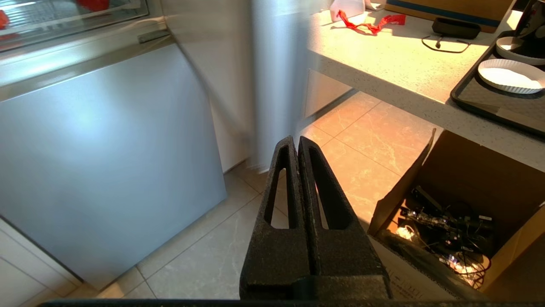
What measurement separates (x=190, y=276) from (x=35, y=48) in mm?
872

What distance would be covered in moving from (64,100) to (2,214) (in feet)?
1.061

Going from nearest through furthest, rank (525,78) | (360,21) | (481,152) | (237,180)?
(525,78) < (360,21) < (481,152) < (237,180)

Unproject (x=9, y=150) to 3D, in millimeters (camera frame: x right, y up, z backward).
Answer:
(-598, 8, -609)

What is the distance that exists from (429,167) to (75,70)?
1.257 metres

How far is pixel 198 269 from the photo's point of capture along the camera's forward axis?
108.1 cm

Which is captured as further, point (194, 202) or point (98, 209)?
point (194, 202)

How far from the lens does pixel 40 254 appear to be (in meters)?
0.849

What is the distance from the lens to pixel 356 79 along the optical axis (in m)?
0.523

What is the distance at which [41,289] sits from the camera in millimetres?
917

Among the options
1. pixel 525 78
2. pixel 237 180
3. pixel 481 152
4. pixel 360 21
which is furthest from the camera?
pixel 237 180

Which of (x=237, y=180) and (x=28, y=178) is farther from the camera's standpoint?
(x=237, y=180)

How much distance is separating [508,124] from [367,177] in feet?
3.355

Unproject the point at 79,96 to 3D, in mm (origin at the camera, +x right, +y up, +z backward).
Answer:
(-462, 137, -643)

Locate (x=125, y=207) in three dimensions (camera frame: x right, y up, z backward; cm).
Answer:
(-49.1, -17.5, -89.7)

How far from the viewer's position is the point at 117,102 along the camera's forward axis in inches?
28.08

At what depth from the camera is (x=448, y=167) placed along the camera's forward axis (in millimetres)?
1091

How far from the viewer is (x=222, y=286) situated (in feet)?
3.389

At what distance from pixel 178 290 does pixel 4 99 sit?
2.654 ft

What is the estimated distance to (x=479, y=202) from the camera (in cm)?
108.8

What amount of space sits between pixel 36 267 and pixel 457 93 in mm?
1233

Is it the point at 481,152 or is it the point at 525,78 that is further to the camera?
the point at 481,152

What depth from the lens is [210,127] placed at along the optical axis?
0.999 meters
